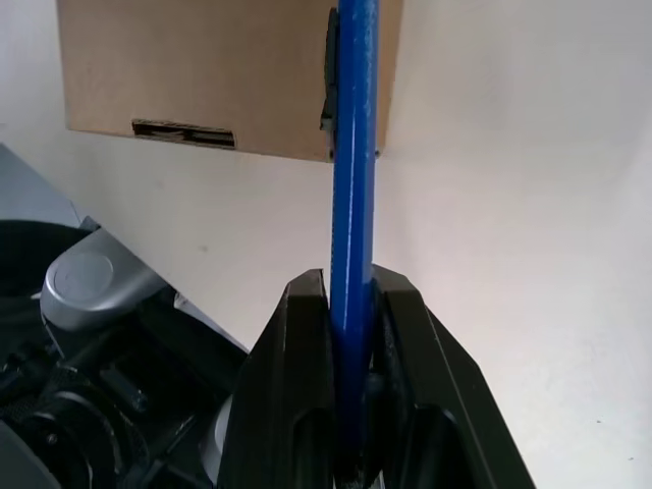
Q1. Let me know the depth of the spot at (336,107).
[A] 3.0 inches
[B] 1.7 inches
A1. A

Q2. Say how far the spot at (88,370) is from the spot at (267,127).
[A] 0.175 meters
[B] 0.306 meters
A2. B

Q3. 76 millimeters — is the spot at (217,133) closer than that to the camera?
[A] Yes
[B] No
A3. B

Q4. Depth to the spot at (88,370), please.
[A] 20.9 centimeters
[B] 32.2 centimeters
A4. B

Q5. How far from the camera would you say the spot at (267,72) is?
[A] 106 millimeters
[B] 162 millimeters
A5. A

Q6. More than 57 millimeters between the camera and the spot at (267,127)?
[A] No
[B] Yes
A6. B

